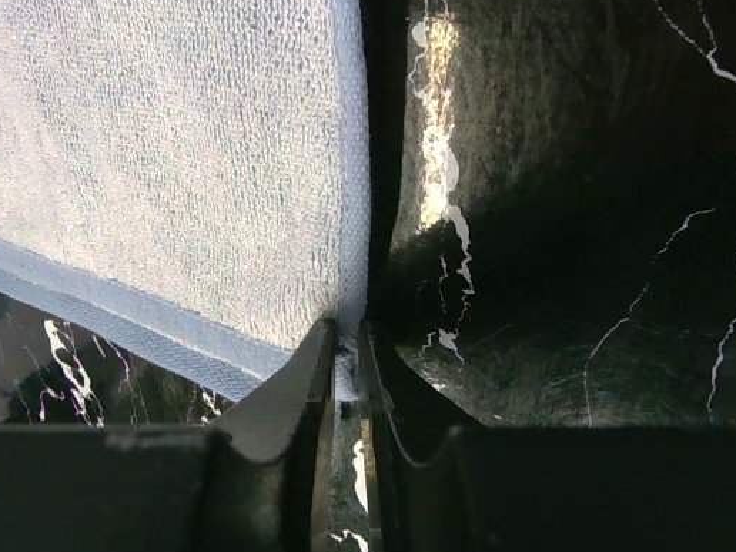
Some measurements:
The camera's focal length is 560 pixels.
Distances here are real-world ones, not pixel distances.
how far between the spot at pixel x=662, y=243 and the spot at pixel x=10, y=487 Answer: 106 mm or so.
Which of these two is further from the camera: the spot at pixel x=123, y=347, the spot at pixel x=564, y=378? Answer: I think the spot at pixel x=123, y=347.
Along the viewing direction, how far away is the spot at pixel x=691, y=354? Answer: 112 mm from the camera.
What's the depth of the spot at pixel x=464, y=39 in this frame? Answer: About 105 mm.
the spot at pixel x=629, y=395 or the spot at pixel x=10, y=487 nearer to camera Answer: The spot at pixel x=10, y=487 is in front.
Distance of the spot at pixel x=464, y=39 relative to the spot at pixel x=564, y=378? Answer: Best guess: 77 mm.
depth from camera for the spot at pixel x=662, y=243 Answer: The depth is 105 mm.
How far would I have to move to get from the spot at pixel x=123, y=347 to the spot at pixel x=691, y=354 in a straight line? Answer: It comes to 187 mm.
